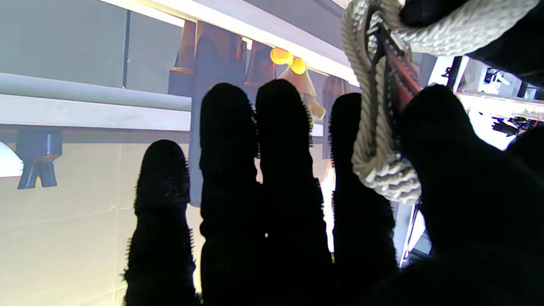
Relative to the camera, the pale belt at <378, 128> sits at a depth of 9 cm.
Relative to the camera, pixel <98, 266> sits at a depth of 34 cm.
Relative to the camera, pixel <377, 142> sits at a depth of 9 cm.
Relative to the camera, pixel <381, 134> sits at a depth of 9 cm.
